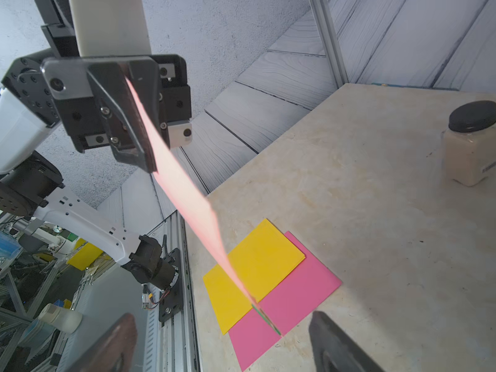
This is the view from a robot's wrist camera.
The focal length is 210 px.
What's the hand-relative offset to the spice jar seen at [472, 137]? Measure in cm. Right by 31.2 cm, then up by 3.4 cm, then forward by 20.8 cm.
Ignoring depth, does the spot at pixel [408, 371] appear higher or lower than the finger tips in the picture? Lower.
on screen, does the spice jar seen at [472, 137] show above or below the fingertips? Above.
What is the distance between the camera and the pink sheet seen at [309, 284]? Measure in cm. About 35.1 cm.
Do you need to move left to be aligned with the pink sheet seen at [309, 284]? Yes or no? No.
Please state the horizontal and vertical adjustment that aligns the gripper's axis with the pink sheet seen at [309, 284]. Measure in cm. Right by 14.1 cm, then down by 19.0 cm.
